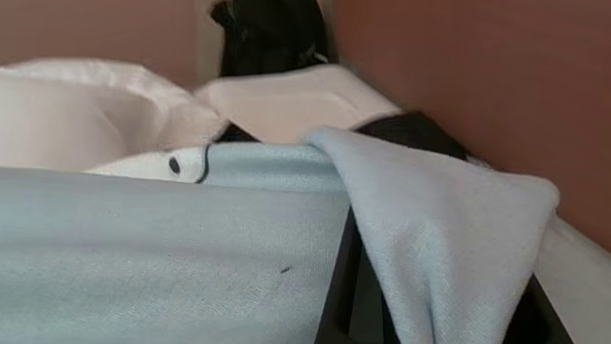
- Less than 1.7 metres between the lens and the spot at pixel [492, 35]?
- Yep
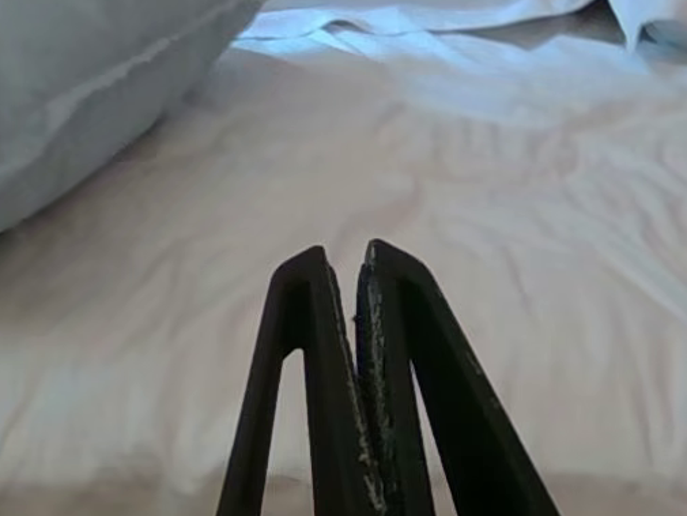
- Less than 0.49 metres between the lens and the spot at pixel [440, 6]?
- Nope
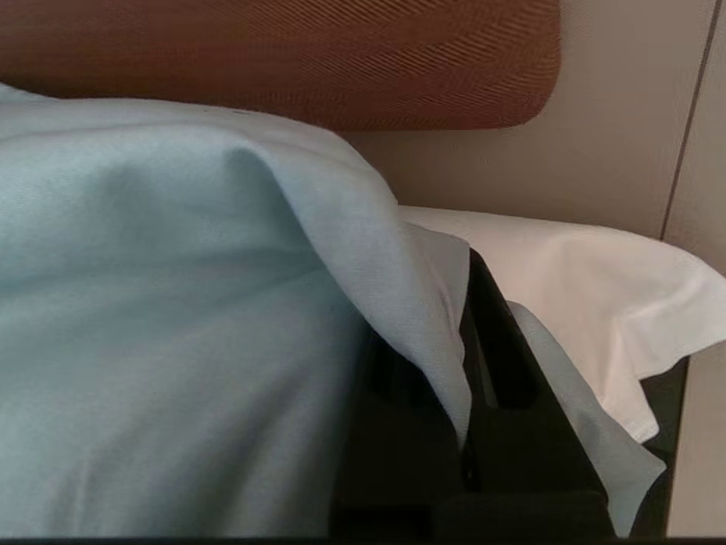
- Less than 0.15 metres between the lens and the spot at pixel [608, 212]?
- Nope
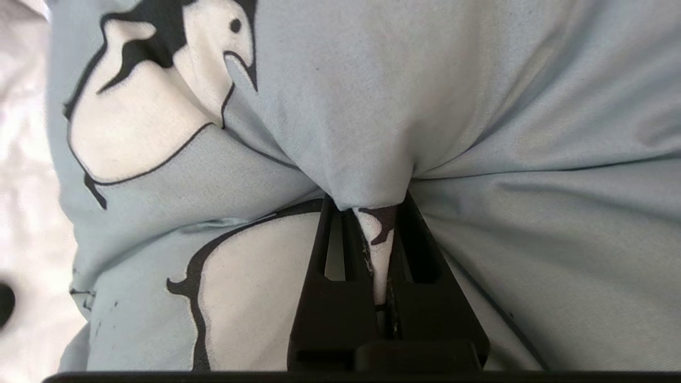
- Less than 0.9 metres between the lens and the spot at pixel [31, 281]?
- Yep
